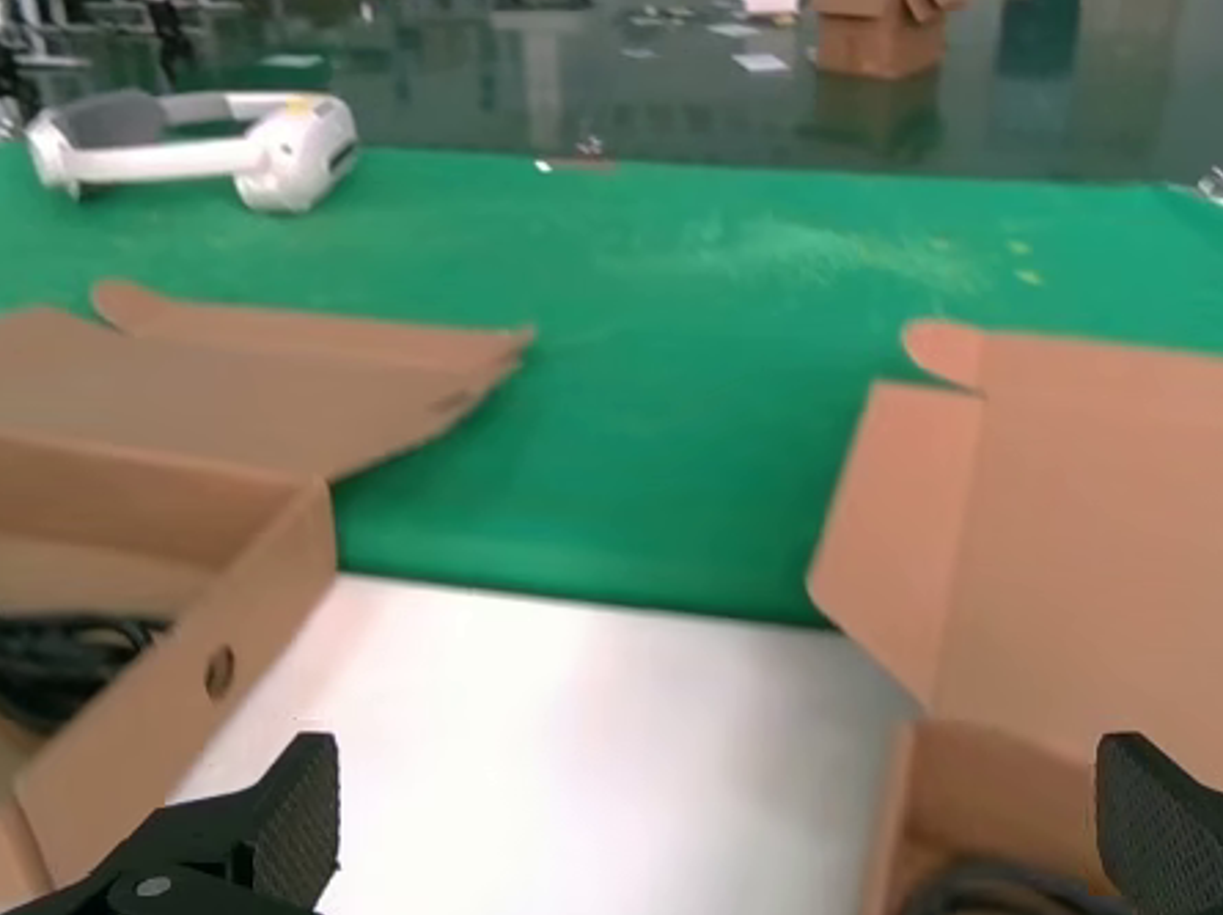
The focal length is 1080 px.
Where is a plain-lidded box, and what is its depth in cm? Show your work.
Pixel: (883, 9)
Opposite edges: (820, 15), (946, 15)
Apparent size = 946 - 820 = 126 px
Physical size: about 56.5 cm
Distance from the camera = focal length * physical size / apparent size = 1080 * 56.5 / 126 = 484.3 cm
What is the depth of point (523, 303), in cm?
73.4
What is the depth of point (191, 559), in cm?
49.3
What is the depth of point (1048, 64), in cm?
492.3
